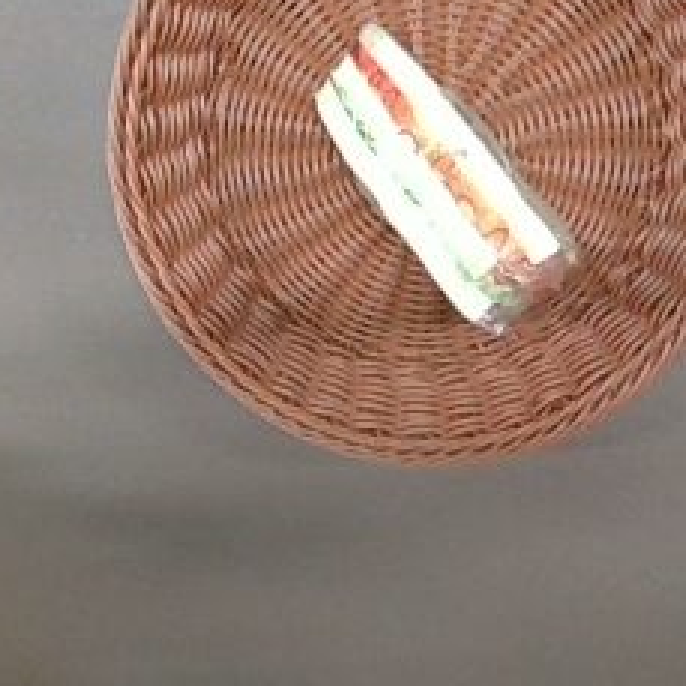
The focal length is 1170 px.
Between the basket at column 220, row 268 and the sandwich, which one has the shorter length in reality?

The sandwich.

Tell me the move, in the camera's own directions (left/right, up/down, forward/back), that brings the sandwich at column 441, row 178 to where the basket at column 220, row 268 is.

Left by 10.2 cm, down by 2.3 cm, forward by 8.7 cm.

